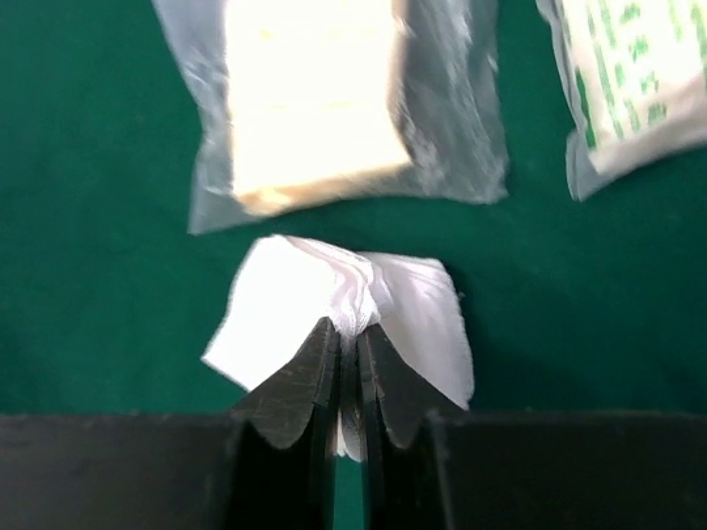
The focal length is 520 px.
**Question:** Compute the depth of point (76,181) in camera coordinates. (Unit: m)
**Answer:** 0.255 metres.

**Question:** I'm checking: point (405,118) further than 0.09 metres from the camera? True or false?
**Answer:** True.

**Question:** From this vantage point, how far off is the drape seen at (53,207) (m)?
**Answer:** 0.265 metres.

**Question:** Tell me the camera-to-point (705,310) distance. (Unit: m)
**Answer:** 0.133 metres.

